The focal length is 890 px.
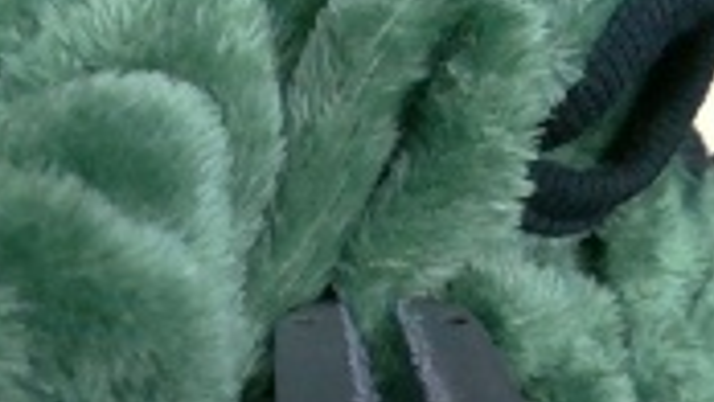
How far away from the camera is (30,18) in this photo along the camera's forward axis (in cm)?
9.5

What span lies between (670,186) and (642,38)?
4.7 centimetres

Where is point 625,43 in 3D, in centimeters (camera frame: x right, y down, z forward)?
(3.5, -2.0, 12.3)

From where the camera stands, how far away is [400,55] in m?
0.100

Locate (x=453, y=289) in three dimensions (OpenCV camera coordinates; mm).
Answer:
(13, 12, 119)

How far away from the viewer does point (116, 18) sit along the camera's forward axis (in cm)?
9.3

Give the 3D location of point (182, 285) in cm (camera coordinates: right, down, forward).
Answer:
(-1.6, 0.8, 8.0)

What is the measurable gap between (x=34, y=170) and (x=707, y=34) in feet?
0.330

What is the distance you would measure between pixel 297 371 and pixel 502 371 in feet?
0.068

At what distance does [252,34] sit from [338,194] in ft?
0.066

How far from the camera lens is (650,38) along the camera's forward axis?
0.413 feet

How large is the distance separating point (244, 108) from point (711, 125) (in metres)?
0.149

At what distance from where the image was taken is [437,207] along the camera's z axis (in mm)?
109

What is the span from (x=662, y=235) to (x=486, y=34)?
2.70 inches

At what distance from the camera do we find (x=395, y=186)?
0.358 feet

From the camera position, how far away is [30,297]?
2.98 inches

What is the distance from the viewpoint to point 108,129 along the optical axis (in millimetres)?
83

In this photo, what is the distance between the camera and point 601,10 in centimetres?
12.4
